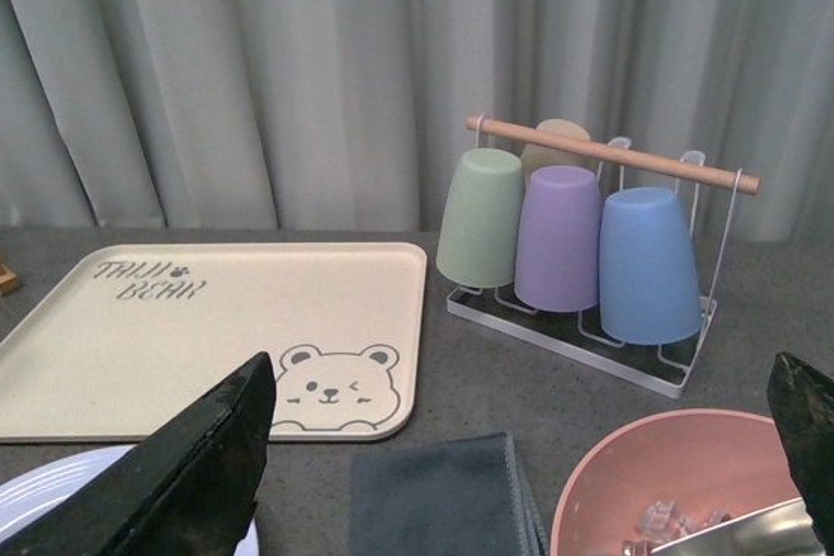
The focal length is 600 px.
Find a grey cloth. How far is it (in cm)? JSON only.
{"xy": [445, 516], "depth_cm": 39.1}
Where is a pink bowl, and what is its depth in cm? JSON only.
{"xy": [706, 460], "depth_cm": 35.7}
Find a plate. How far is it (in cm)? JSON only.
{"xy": [12, 505], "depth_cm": 38.4}
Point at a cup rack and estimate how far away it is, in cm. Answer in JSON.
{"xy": [662, 368], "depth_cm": 50.6}
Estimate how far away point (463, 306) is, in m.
0.580
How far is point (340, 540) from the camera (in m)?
0.385
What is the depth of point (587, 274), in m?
0.479
